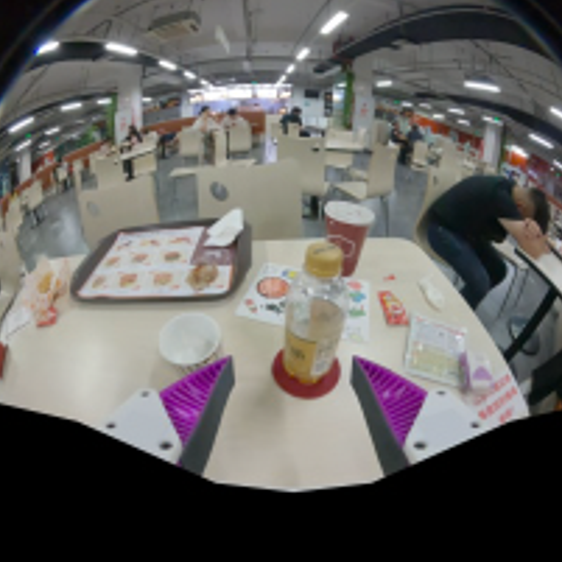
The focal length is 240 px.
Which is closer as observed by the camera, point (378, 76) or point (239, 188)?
point (239, 188)

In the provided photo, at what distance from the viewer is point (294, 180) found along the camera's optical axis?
0.74 m

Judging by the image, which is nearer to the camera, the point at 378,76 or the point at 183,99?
the point at 378,76

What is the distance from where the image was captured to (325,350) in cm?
23.4

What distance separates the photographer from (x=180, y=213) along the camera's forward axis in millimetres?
2587

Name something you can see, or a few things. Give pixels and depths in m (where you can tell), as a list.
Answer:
- red coaster (308,390): 0.279 m
- red cup (356,233): 0.389 m
- pale table (93,350)
- tray (155,261): 0.480 m
- clear cup (311,336)

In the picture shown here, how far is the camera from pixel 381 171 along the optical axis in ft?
5.12

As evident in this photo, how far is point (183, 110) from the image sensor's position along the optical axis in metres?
5.50

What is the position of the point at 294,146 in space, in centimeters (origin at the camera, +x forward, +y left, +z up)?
(144.9, -8.3, 88.9)

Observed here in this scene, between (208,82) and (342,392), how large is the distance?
26.484 ft

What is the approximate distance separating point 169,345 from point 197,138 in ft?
12.12

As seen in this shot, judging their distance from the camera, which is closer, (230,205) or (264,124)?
(230,205)

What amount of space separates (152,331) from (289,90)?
7.91 metres

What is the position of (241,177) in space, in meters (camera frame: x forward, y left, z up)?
(0.708, 0.126, 0.320)

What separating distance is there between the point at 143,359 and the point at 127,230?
17.41 inches

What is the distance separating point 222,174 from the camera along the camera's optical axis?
69.3 centimetres

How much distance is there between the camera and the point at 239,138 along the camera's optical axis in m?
3.27

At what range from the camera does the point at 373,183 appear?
5.150ft
